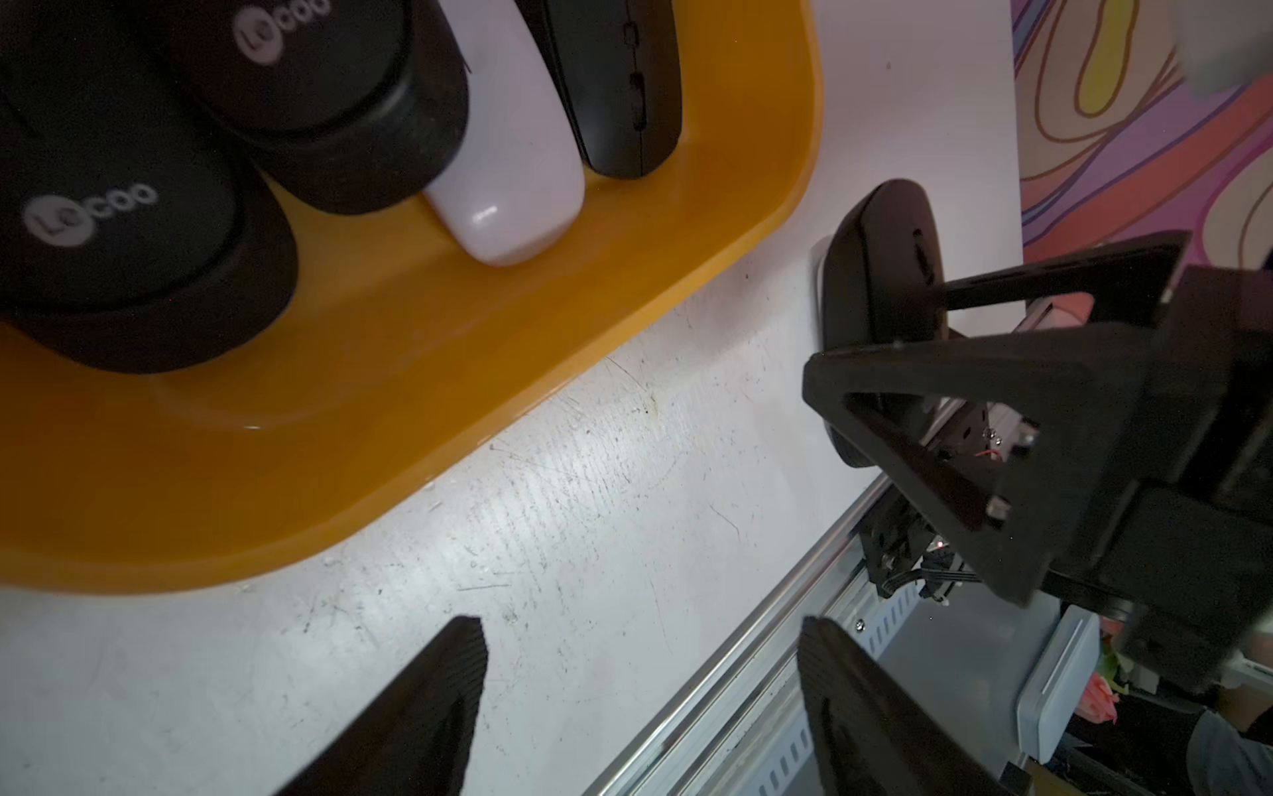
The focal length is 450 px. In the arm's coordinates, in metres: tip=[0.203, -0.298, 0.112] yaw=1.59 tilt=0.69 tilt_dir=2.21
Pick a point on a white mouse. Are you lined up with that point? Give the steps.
White mouse: pixel (506, 197)
Going straight down, the gripper lands at: (499, 507)
Offset right in the picture: about -0.002 m
Offset up in the picture: about 0.105 m
Picture right, in the arm's axes = (cos(yaw), sin(yaw)) = (cos(1.59), sin(1.59)) = (-0.019, 1.000)
Picture up, in the arm's axes = (-sin(yaw), cos(yaw)) = (-1.000, -0.019)
Move = offset right * picture right + offset up * picture up = -0.002 * (-0.019, 1.000) + 0.105 * (-1.000, -0.019) = (-0.105, -0.004) m
Target = tip + move = (0.203, -0.298) + (-0.105, -0.004) = (0.098, -0.302) m
Length of the move = sqrt((-0.105)^2 + (-0.004)^2) = 0.105 m
Lined up (within 0.02 m)? 0.105 >= 0.02, so no
